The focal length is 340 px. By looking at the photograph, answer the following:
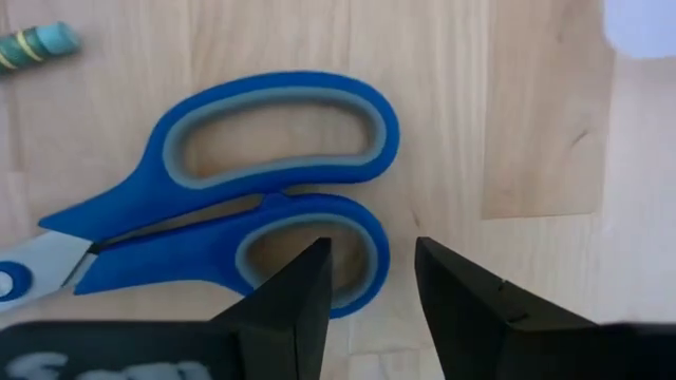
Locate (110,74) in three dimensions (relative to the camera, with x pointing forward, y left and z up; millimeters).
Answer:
(95, 64, 33)

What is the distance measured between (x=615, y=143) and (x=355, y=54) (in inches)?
3.82

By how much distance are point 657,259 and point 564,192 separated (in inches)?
1.93

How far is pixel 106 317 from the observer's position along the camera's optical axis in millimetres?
102

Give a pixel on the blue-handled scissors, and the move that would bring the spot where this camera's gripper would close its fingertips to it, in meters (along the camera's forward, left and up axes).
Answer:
(201, 194), offset (-0.014, 0.049, 0.017)

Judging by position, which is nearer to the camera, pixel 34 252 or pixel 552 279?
pixel 34 252

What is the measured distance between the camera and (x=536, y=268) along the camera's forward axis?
121 mm

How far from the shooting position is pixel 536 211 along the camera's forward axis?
11.8 cm

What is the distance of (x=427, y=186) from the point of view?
0.111 metres

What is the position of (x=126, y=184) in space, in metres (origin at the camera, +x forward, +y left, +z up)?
(0.093, 0.058, 0.002)

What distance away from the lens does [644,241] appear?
0.126 meters

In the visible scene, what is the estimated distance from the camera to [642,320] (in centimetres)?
13.0

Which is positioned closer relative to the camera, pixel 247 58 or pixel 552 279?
pixel 247 58

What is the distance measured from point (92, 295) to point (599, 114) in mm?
174

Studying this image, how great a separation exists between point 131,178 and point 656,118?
0.173m

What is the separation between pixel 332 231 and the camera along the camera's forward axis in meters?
0.109

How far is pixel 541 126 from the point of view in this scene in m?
0.115

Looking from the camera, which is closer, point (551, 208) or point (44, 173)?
point (44, 173)
